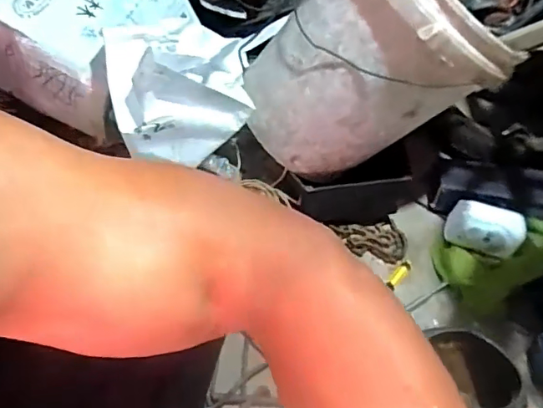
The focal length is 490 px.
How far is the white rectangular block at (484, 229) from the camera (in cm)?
85.6
